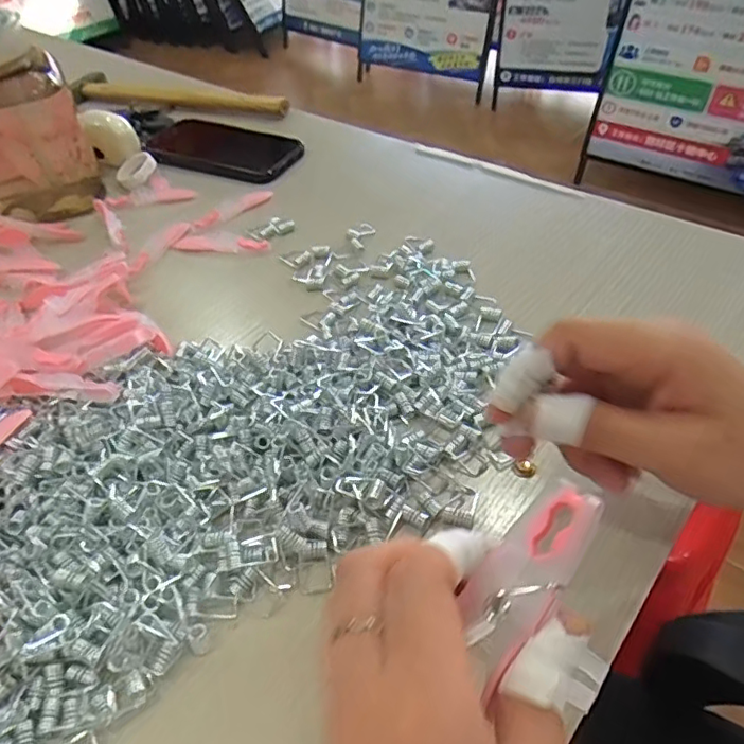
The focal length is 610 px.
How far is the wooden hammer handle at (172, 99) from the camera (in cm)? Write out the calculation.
Endpoints: (81, 91), (289, 107)
True size ~ 23.1 cm
Size in the image = sqrt((289 - 81)**2 + (107 - 91)**2) = 209 px
Depth = focal length * true size / size in the image = 610 * 23.1 / 209 = 67.4 cm
